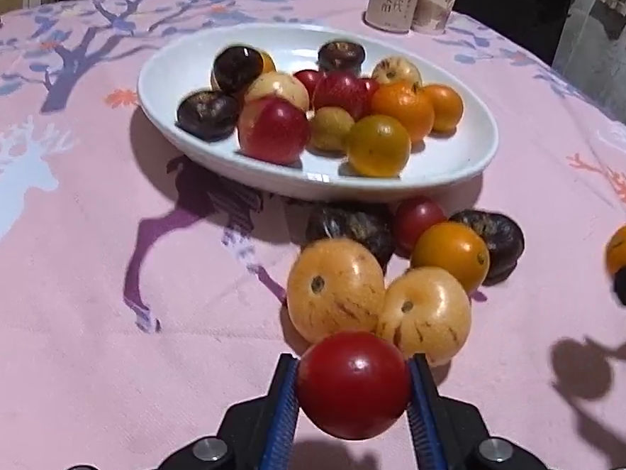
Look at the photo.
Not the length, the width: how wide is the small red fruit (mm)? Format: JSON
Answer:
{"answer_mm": 29}
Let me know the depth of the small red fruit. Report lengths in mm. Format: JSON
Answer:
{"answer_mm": 102}
